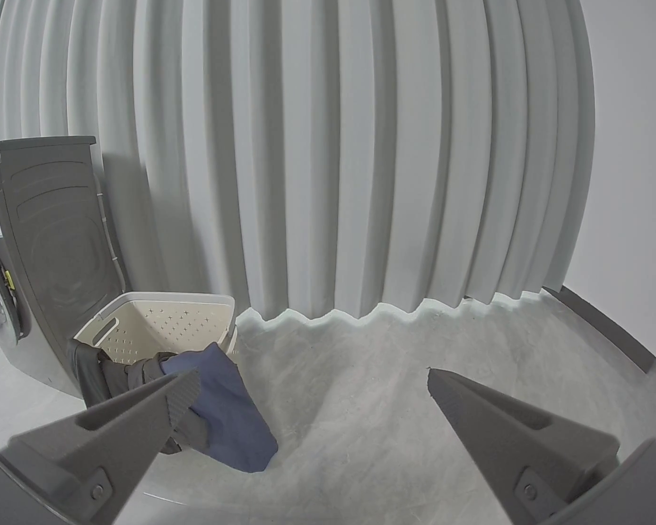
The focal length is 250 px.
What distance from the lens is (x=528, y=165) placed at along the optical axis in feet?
2.92

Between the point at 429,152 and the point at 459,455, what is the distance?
96.1 centimetres

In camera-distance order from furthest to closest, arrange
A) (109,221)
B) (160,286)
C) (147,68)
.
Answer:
(160,286), (109,221), (147,68)

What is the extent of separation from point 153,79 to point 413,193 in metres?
1.07

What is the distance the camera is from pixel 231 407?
1.361 ft

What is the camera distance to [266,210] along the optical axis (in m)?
0.86

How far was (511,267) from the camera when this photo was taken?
3.580 ft

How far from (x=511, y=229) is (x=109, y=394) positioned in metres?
1.48

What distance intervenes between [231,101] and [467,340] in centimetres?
130.7

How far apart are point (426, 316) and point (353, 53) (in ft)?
3.67

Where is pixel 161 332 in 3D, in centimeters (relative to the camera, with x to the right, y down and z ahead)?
(-50.0, 22.0, 63.7)

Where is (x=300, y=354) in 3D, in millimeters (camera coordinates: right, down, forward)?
(-100, 345, 888)

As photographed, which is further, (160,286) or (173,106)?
(160,286)

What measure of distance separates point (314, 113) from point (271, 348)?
86.5 cm

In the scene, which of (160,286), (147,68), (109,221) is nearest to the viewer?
(147,68)

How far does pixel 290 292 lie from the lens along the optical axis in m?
1.06

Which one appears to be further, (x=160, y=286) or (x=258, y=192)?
(x=160, y=286)

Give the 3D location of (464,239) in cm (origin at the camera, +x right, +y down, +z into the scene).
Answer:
(58.1, -9.2, 98.1)

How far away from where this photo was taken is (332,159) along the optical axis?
2.745ft

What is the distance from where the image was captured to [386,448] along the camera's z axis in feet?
1.85

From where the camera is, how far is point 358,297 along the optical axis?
1027 millimetres

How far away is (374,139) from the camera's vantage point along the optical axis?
771mm

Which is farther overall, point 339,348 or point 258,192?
point 339,348
